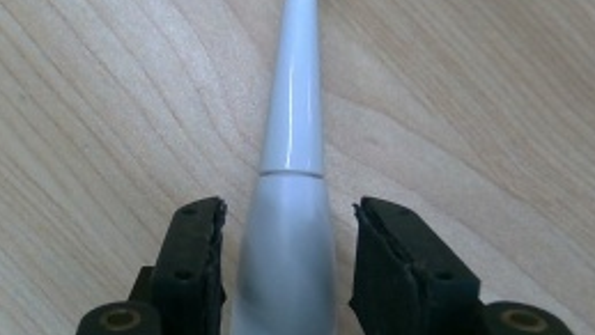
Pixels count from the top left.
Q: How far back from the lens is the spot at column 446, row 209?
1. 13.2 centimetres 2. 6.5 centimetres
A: 1. 13.2 centimetres
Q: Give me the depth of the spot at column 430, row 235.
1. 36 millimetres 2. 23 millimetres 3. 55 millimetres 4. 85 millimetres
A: 4. 85 millimetres
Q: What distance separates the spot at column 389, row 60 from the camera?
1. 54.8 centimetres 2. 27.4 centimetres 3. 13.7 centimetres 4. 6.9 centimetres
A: 3. 13.7 centimetres
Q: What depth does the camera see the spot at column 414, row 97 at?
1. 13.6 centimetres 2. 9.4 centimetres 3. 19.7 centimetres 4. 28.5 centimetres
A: 1. 13.6 centimetres
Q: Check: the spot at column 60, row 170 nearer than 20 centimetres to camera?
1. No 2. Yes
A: 2. Yes
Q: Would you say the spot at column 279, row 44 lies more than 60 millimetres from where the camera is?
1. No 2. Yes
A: 2. Yes
